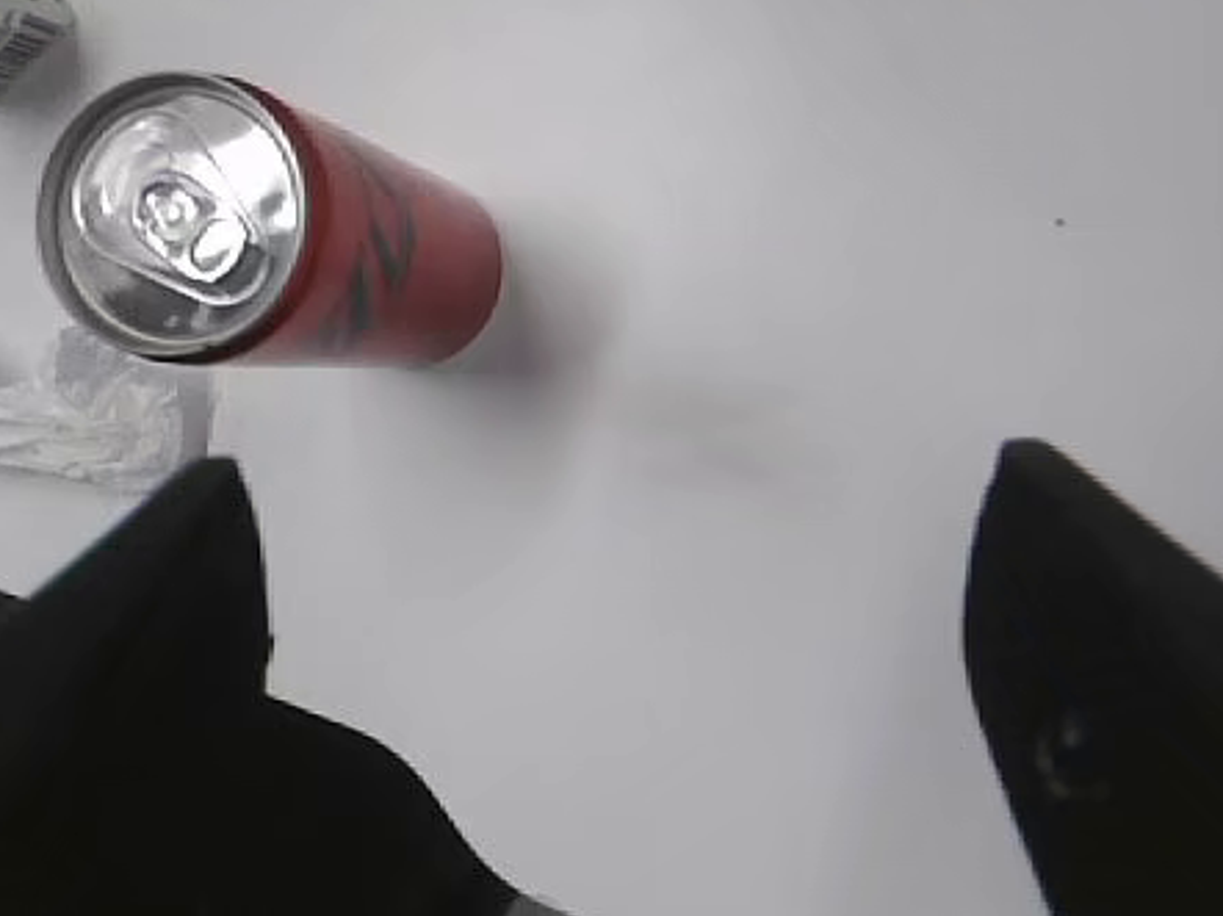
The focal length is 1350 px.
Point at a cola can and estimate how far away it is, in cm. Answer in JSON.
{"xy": [219, 225], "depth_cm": 25.3}
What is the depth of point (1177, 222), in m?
0.359
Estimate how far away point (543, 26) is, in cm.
39.4
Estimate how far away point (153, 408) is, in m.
0.385
